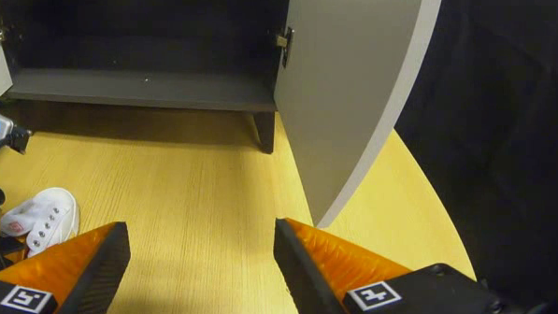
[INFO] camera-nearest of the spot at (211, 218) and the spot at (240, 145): The spot at (211, 218)
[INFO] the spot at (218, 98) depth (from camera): 43.2 centimetres
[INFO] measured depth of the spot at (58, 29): 48.2 centimetres
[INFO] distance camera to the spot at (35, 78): 37.3 centimetres
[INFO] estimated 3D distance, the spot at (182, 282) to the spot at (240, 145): 30.3 centimetres
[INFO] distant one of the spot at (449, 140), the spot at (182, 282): The spot at (449, 140)
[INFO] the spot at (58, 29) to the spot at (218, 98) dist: 46.3 centimetres
